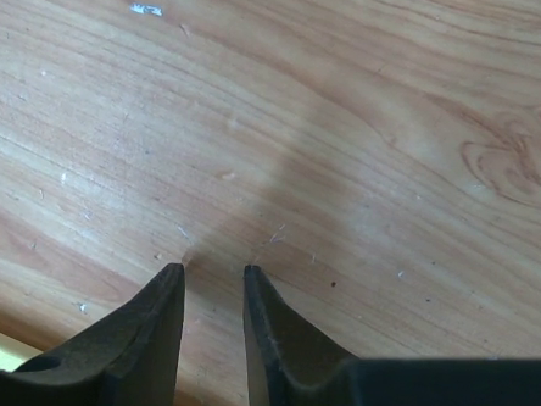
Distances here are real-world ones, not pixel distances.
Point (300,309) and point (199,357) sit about 3.9 cm from each other.
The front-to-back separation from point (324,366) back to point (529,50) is 5.7 cm.
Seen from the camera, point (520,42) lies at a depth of 13.1 cm.
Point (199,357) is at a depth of 15.8 cm.
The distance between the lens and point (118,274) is 15.3 cm.
